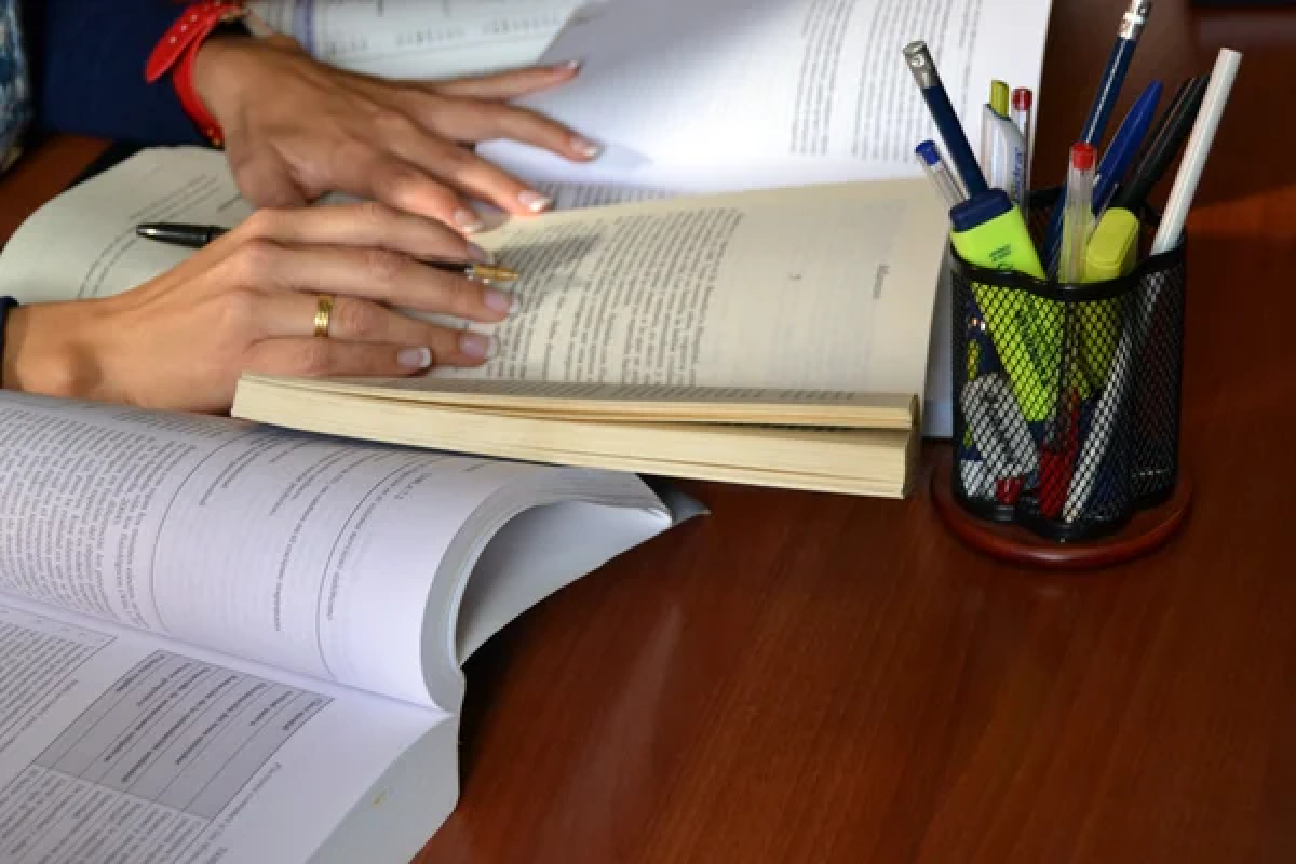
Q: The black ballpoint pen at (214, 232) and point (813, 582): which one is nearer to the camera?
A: point (813, 582)
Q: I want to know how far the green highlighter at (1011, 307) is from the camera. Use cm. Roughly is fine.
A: about 64 cm
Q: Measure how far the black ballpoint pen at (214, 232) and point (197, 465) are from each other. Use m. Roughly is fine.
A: about 0.19 m
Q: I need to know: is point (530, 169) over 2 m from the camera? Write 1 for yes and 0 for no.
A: 0
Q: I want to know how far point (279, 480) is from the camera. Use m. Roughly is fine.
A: about 0.67 m
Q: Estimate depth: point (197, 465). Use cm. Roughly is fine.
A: about 69 cm
